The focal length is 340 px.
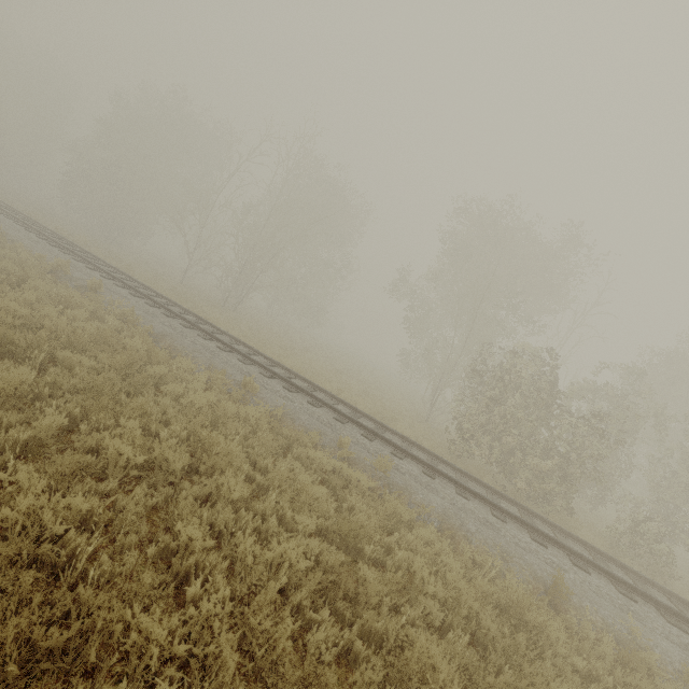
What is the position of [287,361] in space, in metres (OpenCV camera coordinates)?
(-2.71, 0.80, 16.53)

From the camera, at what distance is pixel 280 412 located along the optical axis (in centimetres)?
918

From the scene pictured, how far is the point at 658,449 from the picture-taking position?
14656 millimetres

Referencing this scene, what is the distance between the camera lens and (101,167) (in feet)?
107

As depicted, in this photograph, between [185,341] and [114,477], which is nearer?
[114,477]

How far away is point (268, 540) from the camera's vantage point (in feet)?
16.6

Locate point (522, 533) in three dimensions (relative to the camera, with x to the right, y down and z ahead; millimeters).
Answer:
(4497, 4769, 8695)

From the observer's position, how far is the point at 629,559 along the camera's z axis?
37.1 ft

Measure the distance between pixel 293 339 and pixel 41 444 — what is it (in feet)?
76.4

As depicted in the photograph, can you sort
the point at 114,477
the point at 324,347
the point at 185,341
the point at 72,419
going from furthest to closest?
the point at 324,347
the point at 185,341
the point at 72,419
the point at 114,477

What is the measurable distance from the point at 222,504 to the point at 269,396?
506cm

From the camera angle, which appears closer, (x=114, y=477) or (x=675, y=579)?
(x=114, y=477)

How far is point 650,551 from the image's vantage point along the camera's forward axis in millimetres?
12312

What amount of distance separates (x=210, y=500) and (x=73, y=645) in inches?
99.3

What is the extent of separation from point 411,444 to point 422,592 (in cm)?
645

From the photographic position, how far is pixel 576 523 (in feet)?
39.0

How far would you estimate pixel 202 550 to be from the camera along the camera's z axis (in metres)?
4.21

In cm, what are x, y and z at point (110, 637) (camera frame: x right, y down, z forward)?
(-211, 265, 311)

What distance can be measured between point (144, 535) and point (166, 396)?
161 inches

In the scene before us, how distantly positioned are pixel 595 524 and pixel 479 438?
6.95 m

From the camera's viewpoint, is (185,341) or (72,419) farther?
(185,341)

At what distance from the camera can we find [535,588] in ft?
23.0

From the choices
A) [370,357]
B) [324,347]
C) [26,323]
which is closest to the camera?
[26,323]
